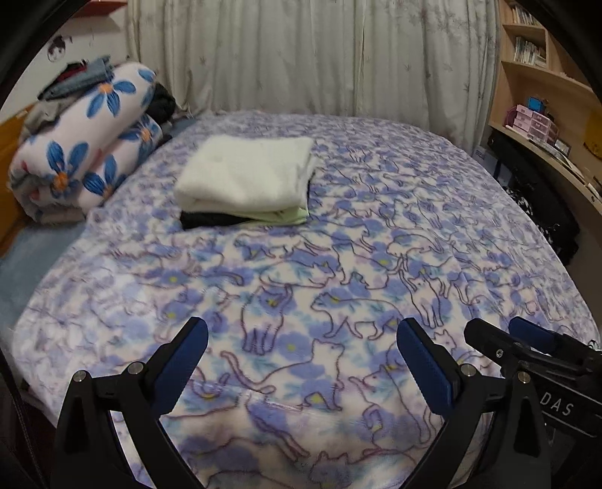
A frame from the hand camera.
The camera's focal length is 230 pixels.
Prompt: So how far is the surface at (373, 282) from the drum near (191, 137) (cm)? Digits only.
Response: Not in frame

